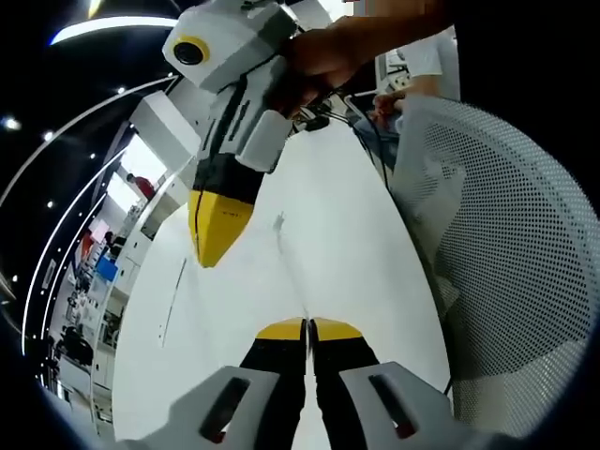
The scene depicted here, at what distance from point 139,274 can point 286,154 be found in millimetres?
1000

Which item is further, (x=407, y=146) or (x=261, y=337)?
(x=407, y=146)

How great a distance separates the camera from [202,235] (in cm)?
10.2

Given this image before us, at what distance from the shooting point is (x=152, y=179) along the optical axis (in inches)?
162.80

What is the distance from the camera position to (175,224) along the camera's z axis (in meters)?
0.844

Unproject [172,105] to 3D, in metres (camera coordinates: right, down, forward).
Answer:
(-3.346, -3.029, 3.465)

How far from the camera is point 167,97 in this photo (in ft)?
10.815

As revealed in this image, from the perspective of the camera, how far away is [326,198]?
38.7 centimetres

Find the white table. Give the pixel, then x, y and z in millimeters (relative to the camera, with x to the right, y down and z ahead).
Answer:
(346, 205), at (74, -35, 346)

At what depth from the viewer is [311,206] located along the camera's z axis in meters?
0.393

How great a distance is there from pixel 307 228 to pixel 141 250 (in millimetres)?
2710

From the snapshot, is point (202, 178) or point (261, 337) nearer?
point (261, 337)

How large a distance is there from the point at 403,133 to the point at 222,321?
0.434 m

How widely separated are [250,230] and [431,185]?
37.9cm

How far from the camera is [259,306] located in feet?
0.982

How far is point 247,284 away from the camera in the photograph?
0.343 meters

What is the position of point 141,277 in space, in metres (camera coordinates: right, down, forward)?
(-0.834, 0.267, 0.726)

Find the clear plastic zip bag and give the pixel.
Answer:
(286, 253)

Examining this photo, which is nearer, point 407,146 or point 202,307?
point 407,146
